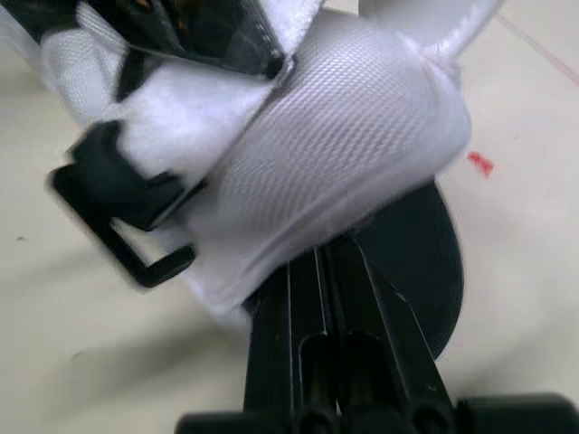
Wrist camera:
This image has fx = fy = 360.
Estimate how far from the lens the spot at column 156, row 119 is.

66 millimeters.

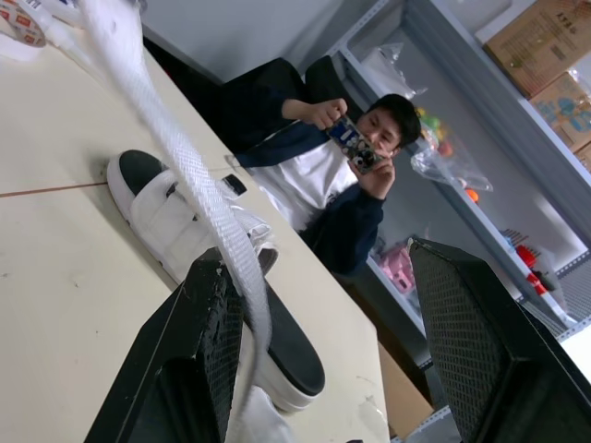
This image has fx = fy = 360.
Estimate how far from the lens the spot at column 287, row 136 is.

1083 millimeters.

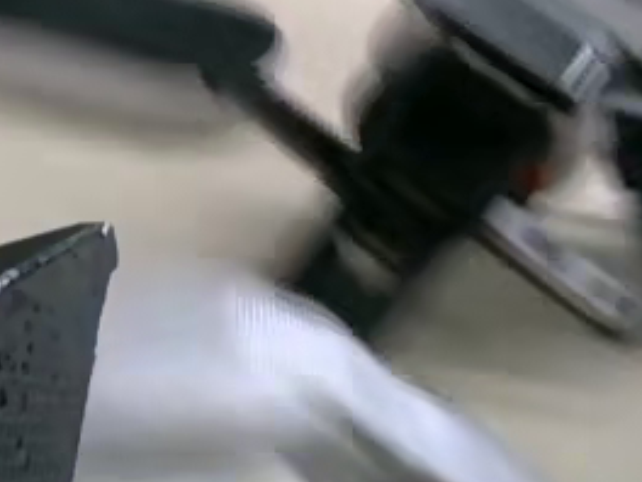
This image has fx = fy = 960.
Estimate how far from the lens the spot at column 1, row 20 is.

353 millimeters.

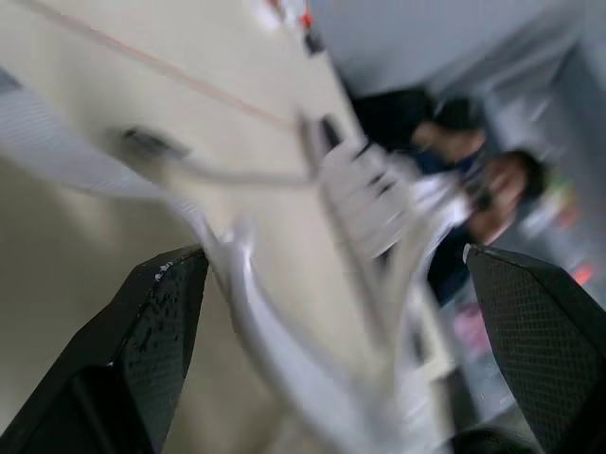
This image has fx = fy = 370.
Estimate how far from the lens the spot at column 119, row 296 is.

67 millimeters.

